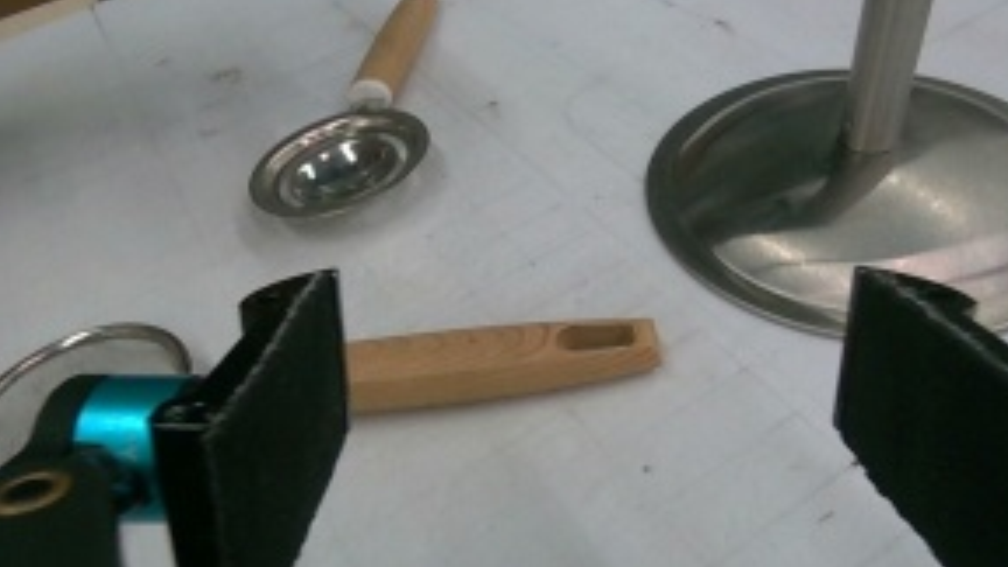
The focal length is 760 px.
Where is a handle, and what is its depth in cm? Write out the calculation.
Pixel: (470, 365)
Opposite edges: (499, 328), (507, 394)
Span in pixels = √((507 − 499)² + (394 − 328)²) = 66 px
Actual span ≈ 1.9 cm
Distance from the camera = focal length × actual span / span in pixels = 760 × 1.9 / 66 = 21.9 cm
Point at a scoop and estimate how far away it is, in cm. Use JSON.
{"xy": [351, 155], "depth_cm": 30.6}
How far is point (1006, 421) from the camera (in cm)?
7.3
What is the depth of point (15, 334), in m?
0.278
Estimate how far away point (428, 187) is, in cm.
30.3
